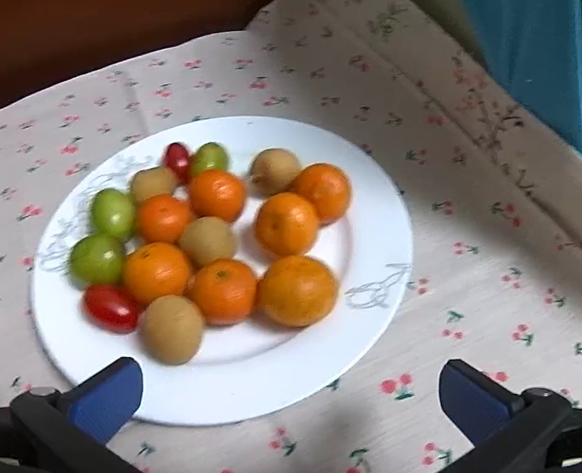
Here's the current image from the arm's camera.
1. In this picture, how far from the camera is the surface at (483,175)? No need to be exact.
25 centimeters.
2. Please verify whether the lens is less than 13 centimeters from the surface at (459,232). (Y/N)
N.
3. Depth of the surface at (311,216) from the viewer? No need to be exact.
23 centimeters.
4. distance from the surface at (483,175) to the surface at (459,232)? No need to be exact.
3 centimeters.
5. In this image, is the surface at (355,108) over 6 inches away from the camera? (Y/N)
Y.
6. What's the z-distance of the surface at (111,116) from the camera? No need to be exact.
35 centimeters.
